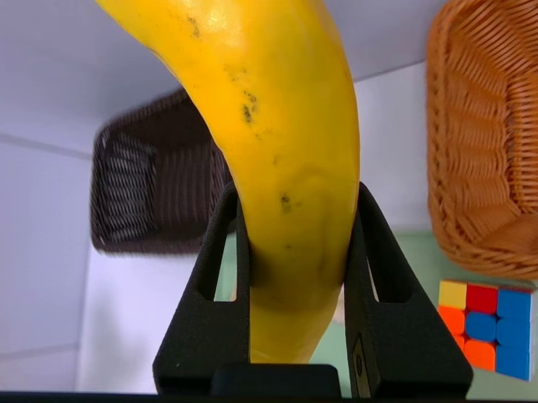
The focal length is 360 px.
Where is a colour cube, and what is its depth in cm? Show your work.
Pixel: (488, 312)
Endpoints: (482, 368), (491, 285)
Size in the image = √((491 - 482)² + (368 - 285)²) = 83 px
Real size ≈ 5.6 cm
Distance from the camera = focal length · real size / size in the image = 360 · 5.6 / 83 = 24.3 cm
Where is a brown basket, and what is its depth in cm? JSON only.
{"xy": [521, 52], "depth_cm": 27.6}
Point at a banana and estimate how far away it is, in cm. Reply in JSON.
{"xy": [252, 55], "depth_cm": 6.9}
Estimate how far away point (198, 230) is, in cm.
52.0
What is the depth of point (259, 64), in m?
0.07
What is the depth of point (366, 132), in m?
0.39
